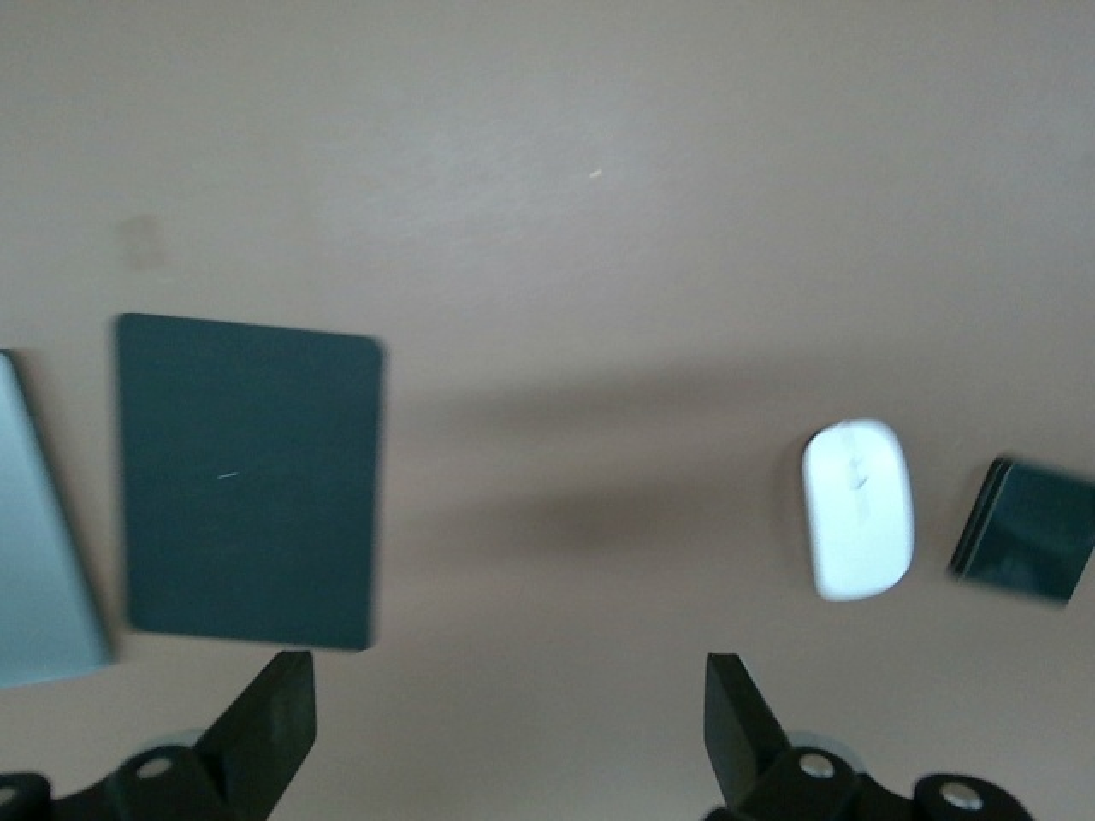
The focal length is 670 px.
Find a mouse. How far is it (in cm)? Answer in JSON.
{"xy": [858, 508], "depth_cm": 39.6}
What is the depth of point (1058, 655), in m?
0.442
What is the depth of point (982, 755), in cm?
45.7
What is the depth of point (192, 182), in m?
0.374
